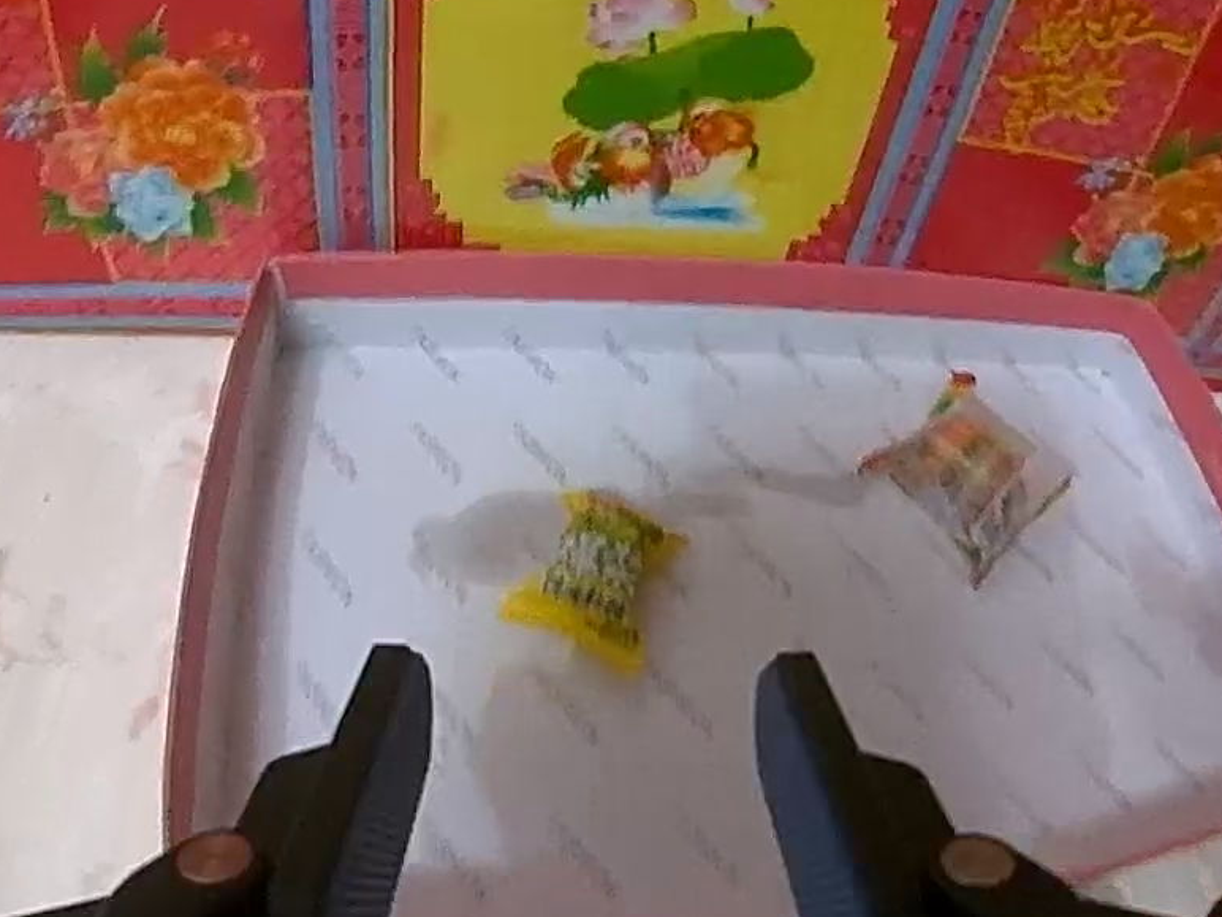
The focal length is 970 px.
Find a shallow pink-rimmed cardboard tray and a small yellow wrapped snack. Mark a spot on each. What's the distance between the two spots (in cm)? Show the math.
Shallow pink-rimmed cardboard tray: pixel (200, 612), depth ~ 18.6 cm
Small yellow wrapped snack: pixel (595, 575), depth ~ 21.1 cm
Difference across the image ~ 8.2 cm
Depth difference = 21.1 - 18.6 = 2.5 cm
Total distance = sqrt(difference across the image**2 + depth difference**2) = sqrt(8.2**2 + 2.5**2) = 8.6 cm
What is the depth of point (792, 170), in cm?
24.6
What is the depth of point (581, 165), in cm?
24.1
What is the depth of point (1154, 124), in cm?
23.3
